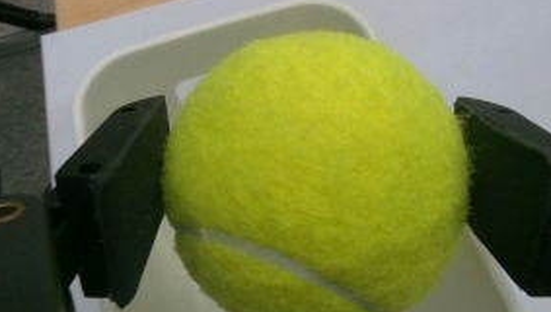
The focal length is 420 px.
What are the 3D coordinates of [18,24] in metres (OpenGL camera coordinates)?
(-0.687, 0.351, -1.130)

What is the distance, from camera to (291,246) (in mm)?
80

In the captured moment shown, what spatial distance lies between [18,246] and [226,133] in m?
0.040

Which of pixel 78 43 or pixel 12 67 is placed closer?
pixel 78 43

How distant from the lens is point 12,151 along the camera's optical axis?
3.395ft

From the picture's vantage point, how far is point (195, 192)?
0.287ft

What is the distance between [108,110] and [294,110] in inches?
3.53

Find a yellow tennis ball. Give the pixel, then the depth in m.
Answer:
[316,184], 0.078 m

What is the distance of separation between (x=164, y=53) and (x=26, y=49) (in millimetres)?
1244

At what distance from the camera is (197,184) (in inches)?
3.44

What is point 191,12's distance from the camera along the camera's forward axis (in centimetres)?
27.6

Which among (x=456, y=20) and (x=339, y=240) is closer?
(x=339, y=240)

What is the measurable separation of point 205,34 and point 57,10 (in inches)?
8.90

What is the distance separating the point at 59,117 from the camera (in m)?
0.246

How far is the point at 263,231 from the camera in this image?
3.16 inches

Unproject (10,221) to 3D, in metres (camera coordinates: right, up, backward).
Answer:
(-0.044, -0.011, -0.070)

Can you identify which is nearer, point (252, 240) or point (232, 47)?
point (252, 240)

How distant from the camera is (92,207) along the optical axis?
74 millimetres
